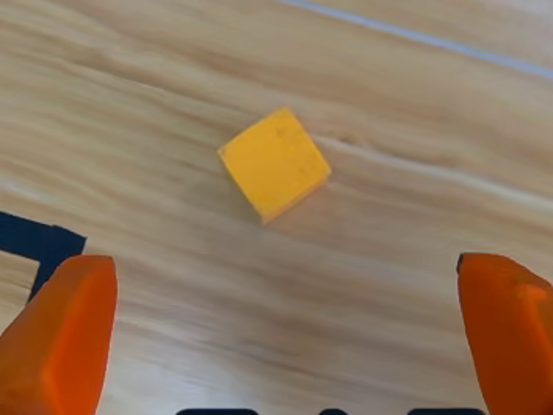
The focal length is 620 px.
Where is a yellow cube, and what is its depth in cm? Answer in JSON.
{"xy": [274, 163], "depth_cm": 28.6}
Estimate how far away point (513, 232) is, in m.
0.320
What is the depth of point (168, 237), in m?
0.323
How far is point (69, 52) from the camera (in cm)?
33.1
